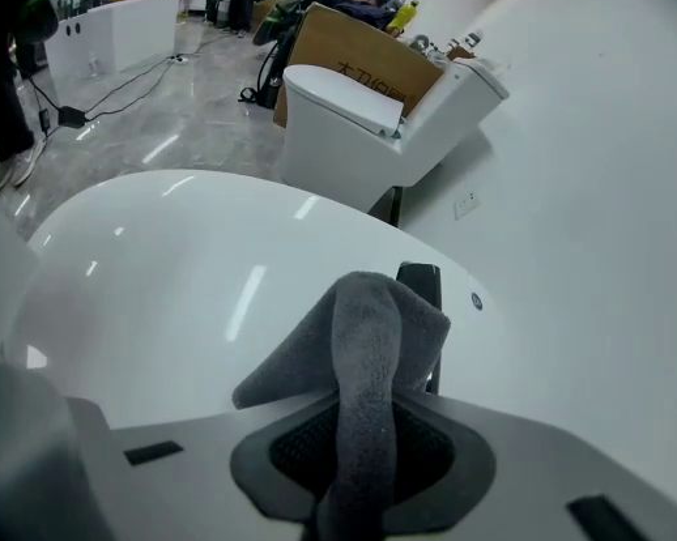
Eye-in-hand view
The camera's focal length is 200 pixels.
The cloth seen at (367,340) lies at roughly 94 millimetres from the camera.
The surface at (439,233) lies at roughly 520 millimetres from the camera.
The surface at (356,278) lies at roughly 111 millimetres from the camera.
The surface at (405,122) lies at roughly 624 millimetres from the camera.
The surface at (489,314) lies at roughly 179 millimetres from the camera.
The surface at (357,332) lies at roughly 96 millimetres from the camera.
